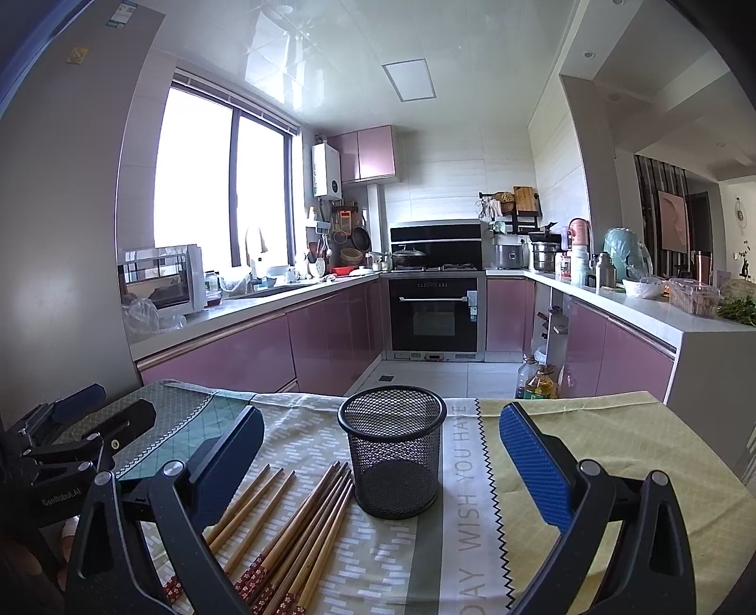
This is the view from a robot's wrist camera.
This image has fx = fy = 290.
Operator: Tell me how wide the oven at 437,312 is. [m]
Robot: Something like 0.83m.
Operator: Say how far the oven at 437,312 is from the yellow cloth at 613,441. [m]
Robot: Somewhere around 2.19m.
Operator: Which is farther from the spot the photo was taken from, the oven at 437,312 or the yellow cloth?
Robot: It's the oven.
